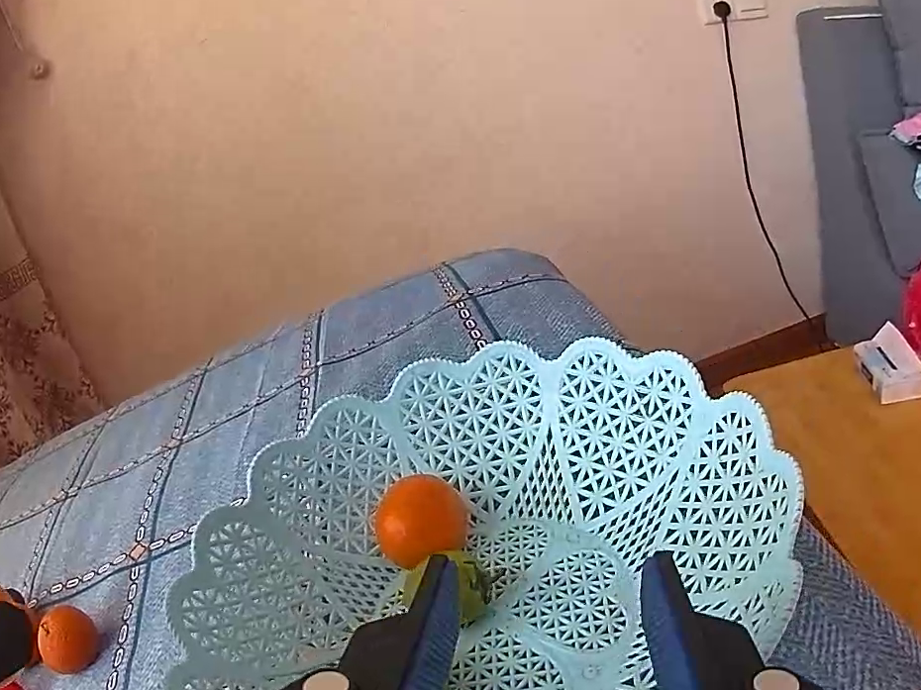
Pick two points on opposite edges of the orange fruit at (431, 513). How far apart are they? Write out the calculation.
Physical span ≈ 3.9 cm
Edge pixels: (374, 535), (465, 501)
Span in the image = √((465 - 374)² + (535 - 501)²) = 97 px
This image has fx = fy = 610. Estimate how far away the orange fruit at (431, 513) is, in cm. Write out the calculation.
Depth = focal length × physical span / span in the image = 610 × 3.9 / 97 = 24.5 cm
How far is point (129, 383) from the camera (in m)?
1.091
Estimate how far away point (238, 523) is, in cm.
22.2
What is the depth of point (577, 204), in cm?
121.2
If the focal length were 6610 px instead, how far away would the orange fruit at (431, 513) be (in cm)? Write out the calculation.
Depth = focal length × physical span / span in the image = 6610 × 3.9 / 97 = 265.8 cm
